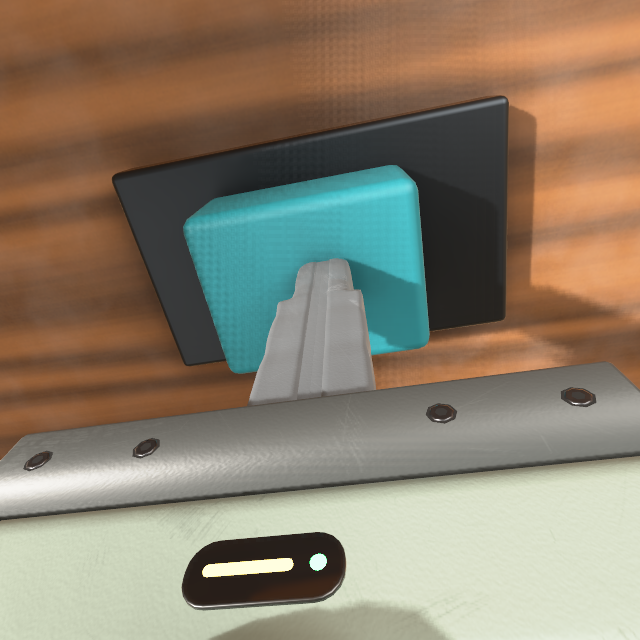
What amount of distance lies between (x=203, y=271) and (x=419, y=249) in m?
0.093

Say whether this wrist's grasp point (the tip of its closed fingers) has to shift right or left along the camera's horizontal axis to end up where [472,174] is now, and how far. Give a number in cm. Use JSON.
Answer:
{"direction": "right", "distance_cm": 7.2}

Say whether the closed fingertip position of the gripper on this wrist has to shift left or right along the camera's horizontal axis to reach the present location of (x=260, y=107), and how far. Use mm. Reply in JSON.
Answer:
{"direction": "left", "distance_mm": 35}

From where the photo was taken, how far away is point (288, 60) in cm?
21.1

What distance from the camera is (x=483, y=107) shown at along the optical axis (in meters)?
0.196

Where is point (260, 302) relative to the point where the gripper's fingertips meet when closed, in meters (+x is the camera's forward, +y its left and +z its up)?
(0.005, 0.030, -0.007)

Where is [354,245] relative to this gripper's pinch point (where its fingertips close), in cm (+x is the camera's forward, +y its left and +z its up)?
(-0.9, -1.1, 1.6)

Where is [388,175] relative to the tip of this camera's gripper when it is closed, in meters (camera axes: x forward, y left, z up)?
(-0.007, -0.026, 0.046)

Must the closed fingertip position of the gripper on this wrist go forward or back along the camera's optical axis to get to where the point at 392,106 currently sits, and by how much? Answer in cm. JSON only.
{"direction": "forward", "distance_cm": 3.4}

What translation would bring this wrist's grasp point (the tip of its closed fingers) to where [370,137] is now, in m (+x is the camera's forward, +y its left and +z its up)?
(0.018, -0.021, 0.073)

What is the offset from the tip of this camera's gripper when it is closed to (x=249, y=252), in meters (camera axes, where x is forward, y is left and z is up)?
(-0.006, 0.033, 0.014)

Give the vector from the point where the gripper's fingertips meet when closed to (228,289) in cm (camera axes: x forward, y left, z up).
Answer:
(0.2, 4.4, -0.1)

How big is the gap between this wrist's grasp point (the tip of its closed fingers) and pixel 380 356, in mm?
117

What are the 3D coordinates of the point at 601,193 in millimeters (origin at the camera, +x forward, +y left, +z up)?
(235, -157, 70)

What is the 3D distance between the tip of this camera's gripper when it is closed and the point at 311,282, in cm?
2.7

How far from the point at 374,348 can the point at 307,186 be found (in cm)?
8.1

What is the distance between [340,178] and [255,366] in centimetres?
9.7

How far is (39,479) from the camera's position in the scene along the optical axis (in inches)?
2.81

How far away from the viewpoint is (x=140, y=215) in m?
0.224

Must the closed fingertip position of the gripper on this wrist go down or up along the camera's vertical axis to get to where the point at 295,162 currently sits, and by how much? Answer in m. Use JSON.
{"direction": "up", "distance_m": 0.063}
